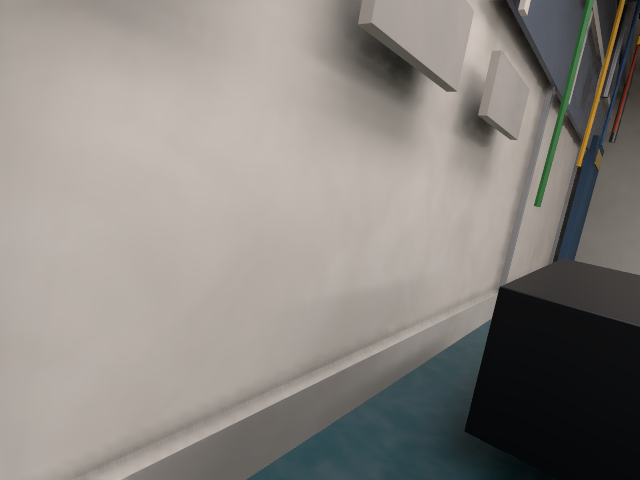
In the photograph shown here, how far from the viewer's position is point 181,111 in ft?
1.852

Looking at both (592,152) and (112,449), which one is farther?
(592,152)

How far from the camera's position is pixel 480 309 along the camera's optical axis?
201.8 centimetres

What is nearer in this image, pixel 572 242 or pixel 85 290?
pixel 85 290

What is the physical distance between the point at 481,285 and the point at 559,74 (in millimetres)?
1194

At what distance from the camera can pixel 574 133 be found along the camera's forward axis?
3323 millimetres

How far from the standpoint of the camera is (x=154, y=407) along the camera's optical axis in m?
0.644

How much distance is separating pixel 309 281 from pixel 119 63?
0.557 meters

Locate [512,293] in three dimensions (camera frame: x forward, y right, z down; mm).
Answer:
(482, 233, 65)

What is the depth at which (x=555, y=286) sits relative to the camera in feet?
1.820

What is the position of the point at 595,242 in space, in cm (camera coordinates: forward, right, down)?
(483.9, 334.6, 3.0)

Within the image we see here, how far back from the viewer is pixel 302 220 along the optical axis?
0.827 metres

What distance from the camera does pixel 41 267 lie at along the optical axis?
0.472m

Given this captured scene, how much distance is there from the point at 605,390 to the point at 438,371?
1.384 ft

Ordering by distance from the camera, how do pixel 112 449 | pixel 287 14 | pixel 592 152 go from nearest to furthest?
pixel 112 449 → pixel 287 14 → pixel 592 152

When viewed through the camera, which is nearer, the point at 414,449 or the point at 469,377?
the point at 414,449

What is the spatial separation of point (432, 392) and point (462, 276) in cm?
114.0

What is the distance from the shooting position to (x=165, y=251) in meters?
0.595

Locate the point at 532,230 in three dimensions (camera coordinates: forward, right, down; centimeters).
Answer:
(284.6, 151.8, -6.8)

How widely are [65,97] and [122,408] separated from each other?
0.440m

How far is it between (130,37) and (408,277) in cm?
105.1

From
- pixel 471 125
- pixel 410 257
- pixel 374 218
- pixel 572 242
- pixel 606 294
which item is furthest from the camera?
pixel 572 242

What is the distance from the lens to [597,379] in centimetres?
43.2
